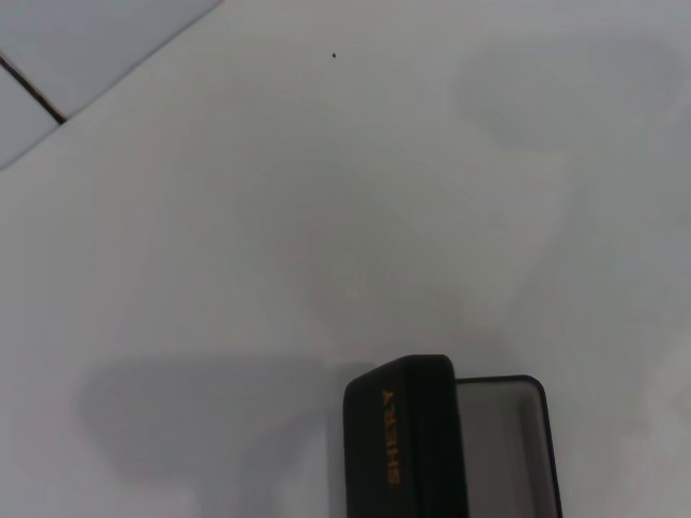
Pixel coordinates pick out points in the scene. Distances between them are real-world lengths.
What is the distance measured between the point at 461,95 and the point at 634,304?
0.436ft

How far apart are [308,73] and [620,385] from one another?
0.693 feet

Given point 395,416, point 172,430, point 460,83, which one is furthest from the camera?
point 460,83

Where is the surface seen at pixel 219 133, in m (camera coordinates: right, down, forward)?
(-0.057, -0.062, 0.319)

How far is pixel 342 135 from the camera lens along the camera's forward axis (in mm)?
326

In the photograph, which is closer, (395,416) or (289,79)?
(395,416)

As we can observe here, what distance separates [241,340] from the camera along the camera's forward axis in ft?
0.941

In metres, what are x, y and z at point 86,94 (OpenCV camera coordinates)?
(-0.118, -0.079, 0.312)

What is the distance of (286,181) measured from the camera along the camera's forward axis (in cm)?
31.4

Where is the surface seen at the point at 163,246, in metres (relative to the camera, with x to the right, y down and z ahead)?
(-0.079, -0.007, 0.297)

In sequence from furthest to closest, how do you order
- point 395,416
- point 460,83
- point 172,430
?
1. point 460,83
2. point 172,430
3. point 395,416

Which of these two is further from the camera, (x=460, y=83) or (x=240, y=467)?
(x=460, y=83)

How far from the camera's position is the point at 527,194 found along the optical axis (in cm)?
32.5

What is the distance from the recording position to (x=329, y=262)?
30.3 cm

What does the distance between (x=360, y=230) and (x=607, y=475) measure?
152 mm

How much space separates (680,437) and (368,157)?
19.1cm

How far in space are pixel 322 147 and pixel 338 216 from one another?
3.7 centimetres

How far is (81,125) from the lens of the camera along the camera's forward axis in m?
0.314

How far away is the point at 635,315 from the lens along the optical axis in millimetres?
310

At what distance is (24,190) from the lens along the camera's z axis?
11.82 inches

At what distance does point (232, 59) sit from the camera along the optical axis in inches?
13.14

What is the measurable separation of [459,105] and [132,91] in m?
0.162
